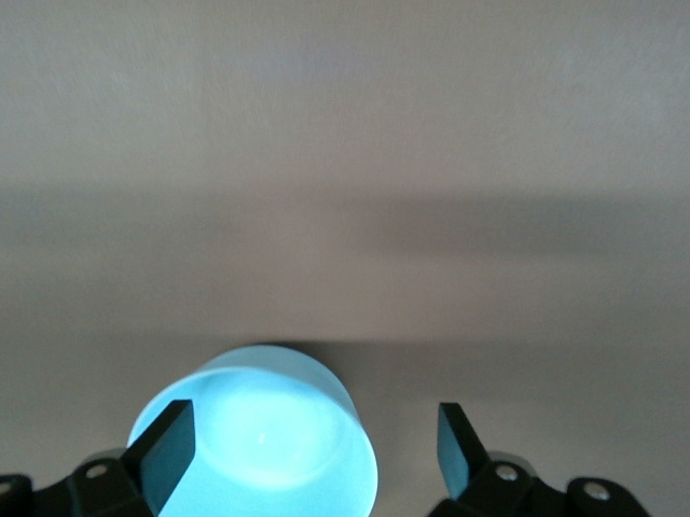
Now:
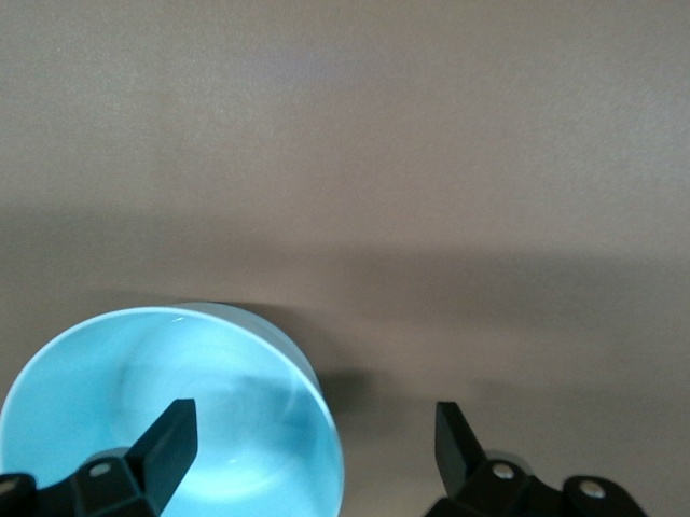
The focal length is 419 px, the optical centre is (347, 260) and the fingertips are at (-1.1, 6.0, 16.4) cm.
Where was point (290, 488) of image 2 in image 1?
[335, 478]
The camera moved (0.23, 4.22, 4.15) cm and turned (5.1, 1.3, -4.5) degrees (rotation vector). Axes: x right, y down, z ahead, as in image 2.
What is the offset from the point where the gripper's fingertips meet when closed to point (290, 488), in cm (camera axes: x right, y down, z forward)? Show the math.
Same point in image 1: (335, 478)
Lens distortion: small
Corrected for the turn = (335, 478) rotated by (-5.1, -1.3, 4.5) degrees = (305, 526)
Parallax in y = 526 - 488 = 38 px
Pixels from centre = 526 - 260 = 266 px
Depth = (focal length · move down - pixels from centre · move ahead) / parallax = (419 · 4.22 - 266 · 4.15) / 38 = (1768.18 - 1103.9) / 38 = 664.28 / 38 = 17.5 cm
Right of the camera = (x - centre x) · depth / focal length = (290 - 347) · 17.5 / 419 = -2.4 cm
Down from the camera = (y - centre y) · depth / focal length = (488 - 260) · 17.5 / 419 = 9.5 cm
From the fingertips = (right, down, depth) - fingertips = (-2.4, 9.5, 17.5) - (-1.1, 6.0, 16.4) = (-1.3, 3.5, 1.1) cm
Would the fingertips close on that exact spot? no
